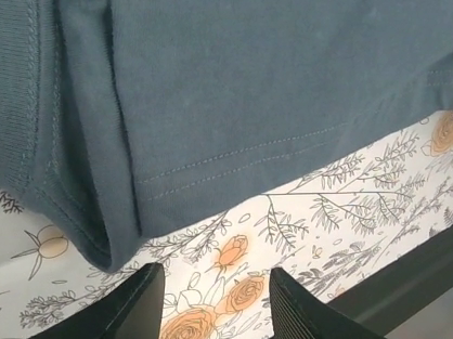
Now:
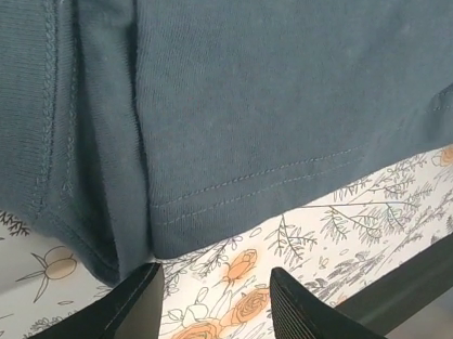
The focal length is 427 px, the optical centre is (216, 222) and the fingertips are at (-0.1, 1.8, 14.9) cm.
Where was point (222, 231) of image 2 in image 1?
[206, 208]
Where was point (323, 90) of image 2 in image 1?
[295, 71]
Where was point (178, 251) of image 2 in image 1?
[165, 230]
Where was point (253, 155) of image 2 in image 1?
[231, 133]
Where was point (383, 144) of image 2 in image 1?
[360, 126]
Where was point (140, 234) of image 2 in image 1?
[127, 212]
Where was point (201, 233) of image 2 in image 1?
[185, 210]
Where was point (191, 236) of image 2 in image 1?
[176, 214]
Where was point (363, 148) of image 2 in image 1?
[339, 129]
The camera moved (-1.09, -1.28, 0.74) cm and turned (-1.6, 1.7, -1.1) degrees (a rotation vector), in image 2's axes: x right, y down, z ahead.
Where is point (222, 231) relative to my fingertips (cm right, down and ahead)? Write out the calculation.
In image 1: (206, 208)
Lens distortion: small
With the camera's turn undone = (206, 208) rotated by (1.6, -1.7, 1.1) degrees = (194, 196)
Disparity in y = 196 - 231 = -35 px
Pixels from centre = 196 - 222 = -26 px
Depth = (focal length * move down - pixels from centre * move ahead) / disparity = (427 * (-1.28) - (-26) * 0.74) / (-35) = (-546.56 - (-19.24)) / (-35) = -527.32 / (-35) = 15.1 cm
Right of the camera = (x - centre x) * depth / focal length = (222 - 216) * 15.1 / 427 = 0.2 cm
Down from the camera = (y - centre y) * depth / focal length = (231 - 222) * 15.1 / 427 = 0.3 cm
From the fingertips = (right, down, depth) - fingertips = (0.2, 0.3, 15.1) - (-0.1, 1.8, 14.9) = (0.3, -1.5, 0.2) cm
If I closed now, would that point be between the fingertips? maybe
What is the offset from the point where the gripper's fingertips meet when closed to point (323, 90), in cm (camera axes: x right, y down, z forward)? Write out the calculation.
In image 1: (295, 71)
Lens distortion: small
With the camera's turn undone = (295, 71) rotated by (1.6, -1.7, 1.1) degrees = (286, 60)
Disparity in x = 286 - 323 = -37 px
Pixels from centre = 286 - 216 = 70 px
Depth = (focal length * move right - pixels from centre * move ahead) / disparity = (427 * (-1.09) - 70 * 0.74) / (-37) = (-465.43 - 51.8) / (-37) = -517.23 / (-37) = 14.0 cm
Right of the camera = (x - centre x) * depth / focal length = (323 - 216) * 14.0 / 427 = 3.5 cm
Down from the camera = (y - centre y) * depth / focal length = (90 - 222) * 14.0 / 427 = -4.3 cm
From the fingertips = (right, down, depth) - fingertips = (3.5, -4.3, 14.0) - (-0.1, 1.8, 14.9) = (3.6, -6.1, -0.9) cm
If I closed now, would that point be between the fingertips? no
